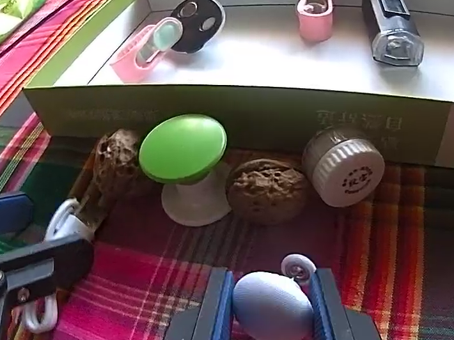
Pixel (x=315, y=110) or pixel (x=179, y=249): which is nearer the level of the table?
pixel (x=179, y=249)
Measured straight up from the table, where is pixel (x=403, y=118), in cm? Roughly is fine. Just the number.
3
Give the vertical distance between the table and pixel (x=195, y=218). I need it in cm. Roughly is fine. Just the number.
0
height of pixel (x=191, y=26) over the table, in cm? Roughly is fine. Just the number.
2
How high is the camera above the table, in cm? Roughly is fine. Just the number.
13
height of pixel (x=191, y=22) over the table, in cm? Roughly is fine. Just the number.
2
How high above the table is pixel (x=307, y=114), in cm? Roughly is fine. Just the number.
3
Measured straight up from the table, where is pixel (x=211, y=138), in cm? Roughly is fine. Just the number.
3
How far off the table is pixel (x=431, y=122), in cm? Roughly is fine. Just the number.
3
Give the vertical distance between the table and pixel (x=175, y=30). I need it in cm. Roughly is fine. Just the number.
2
